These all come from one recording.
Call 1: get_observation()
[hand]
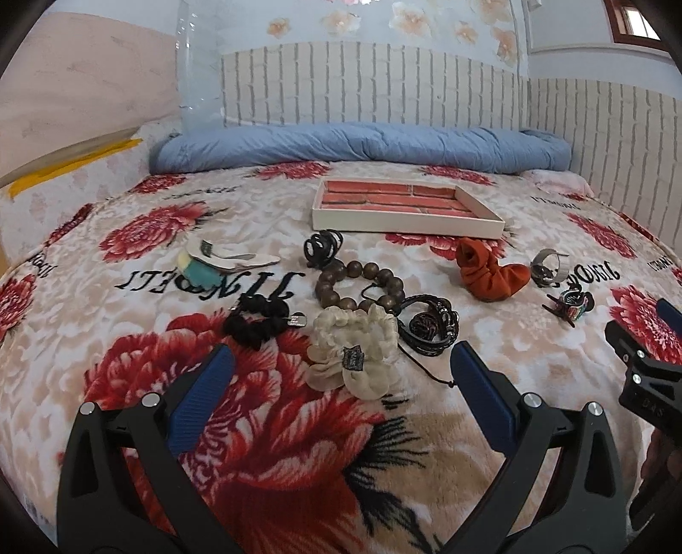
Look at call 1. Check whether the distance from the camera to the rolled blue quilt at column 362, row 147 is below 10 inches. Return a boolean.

False

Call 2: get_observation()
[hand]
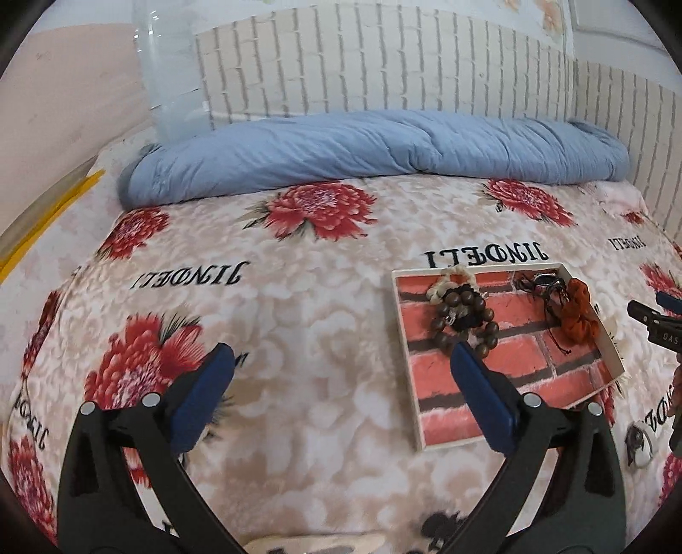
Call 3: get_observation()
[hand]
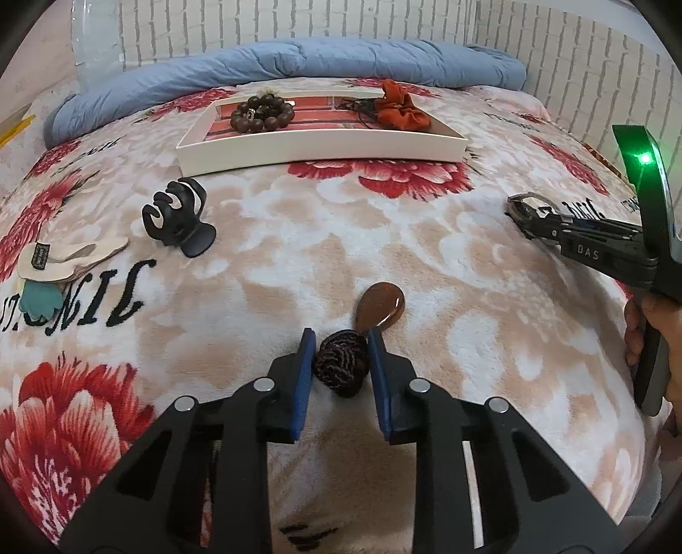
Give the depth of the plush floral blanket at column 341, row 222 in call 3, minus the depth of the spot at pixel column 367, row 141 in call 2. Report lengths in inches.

-17.4 inches

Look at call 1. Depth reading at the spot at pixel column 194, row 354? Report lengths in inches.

7.5 inches

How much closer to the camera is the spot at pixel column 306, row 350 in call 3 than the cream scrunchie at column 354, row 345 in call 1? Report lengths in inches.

3.6 inches

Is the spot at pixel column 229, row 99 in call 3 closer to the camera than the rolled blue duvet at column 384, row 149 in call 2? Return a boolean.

True

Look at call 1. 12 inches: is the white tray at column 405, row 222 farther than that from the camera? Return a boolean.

True

